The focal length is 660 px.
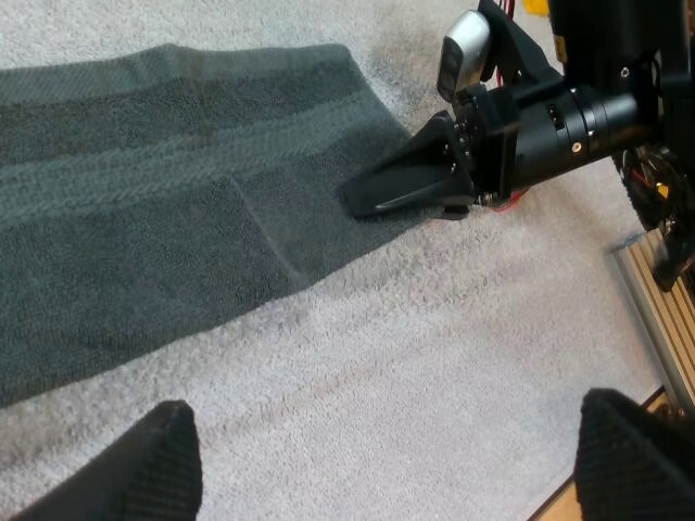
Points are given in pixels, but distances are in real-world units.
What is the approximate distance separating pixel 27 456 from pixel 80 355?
0.144 ft

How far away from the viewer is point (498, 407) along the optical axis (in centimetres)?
43.0

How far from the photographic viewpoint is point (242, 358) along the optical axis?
12.80 inches

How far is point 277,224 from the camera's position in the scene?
14.24 inches

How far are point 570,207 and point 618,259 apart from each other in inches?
2.47

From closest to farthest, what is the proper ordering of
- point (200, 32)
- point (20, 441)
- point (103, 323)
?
point (20, 441), point (103, 323), point (200, 32)

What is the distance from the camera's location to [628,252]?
0.562m

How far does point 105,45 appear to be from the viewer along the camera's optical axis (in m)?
0.331

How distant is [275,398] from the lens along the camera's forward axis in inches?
12.98

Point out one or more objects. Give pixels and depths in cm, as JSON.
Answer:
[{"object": "towel", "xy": [164, 250], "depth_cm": 31.7}]

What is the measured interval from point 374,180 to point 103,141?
147 millimetres

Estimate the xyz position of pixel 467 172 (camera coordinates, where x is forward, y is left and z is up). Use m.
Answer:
(0.354, -0.056, 0.054)

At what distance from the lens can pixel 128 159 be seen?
1.049 feet

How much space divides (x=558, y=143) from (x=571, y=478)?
0.234 metres

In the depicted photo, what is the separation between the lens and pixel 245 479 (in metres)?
0.308

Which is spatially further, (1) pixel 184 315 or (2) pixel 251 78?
(2) pixel 251 78

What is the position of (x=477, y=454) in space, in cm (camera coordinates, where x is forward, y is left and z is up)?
(40.6, -7.0, -11.1)

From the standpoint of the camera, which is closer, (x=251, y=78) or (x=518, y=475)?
(x=251, y=78)
